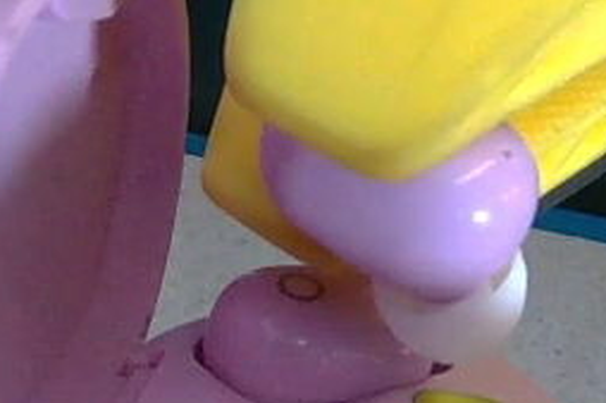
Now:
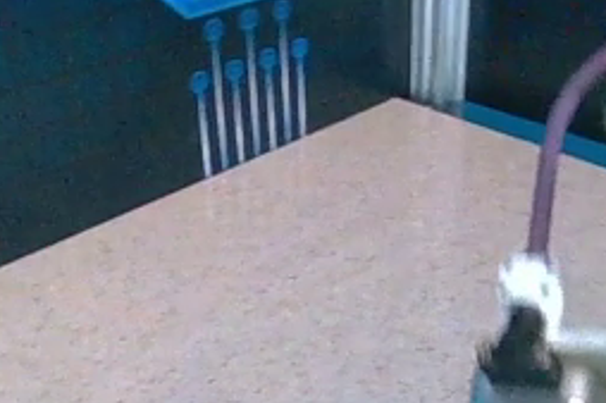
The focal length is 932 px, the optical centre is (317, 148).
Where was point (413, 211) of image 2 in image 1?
hidden
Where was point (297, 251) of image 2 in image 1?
out of view
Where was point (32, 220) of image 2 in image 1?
out of view
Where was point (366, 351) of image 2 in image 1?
out of view
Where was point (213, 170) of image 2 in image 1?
out of view
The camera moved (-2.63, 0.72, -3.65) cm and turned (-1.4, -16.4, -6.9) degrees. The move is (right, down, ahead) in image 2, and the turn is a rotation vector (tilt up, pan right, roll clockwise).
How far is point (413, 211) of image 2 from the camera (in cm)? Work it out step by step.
In image 1: hidden, so can't triangulate
Depth by eye ≈ 72.3 cm
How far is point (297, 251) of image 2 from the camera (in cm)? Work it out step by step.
In image 1: out of view, so can't triangulate
Depth by eye ≈ 67.2 cm
